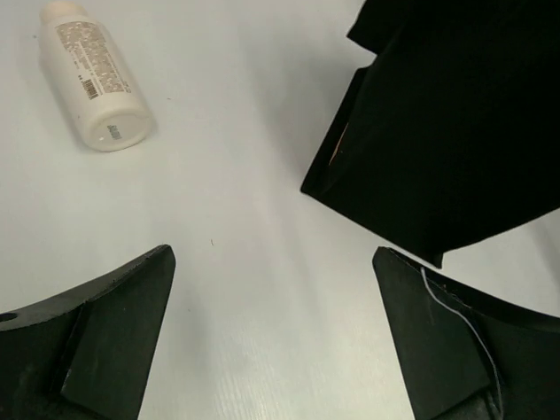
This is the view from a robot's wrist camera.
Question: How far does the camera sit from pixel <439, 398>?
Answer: 9.5 cm

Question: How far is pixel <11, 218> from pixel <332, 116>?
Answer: 39.1 cm

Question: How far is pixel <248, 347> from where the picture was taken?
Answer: 33.2 cm

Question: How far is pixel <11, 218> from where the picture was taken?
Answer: 31.1 cm

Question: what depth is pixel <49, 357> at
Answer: 6.9 cm

